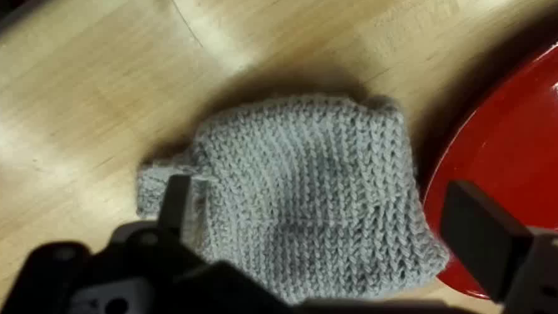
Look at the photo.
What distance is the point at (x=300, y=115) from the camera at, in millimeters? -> 234 millimeters
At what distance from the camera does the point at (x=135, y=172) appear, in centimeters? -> 27.4 centimeters
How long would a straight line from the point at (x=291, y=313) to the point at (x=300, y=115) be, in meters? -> 0.158 meters
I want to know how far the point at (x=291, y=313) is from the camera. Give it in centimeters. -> 8.4 centimeters
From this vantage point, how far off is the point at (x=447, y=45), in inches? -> 10.6 inches
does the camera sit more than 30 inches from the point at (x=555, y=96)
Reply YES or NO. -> NO
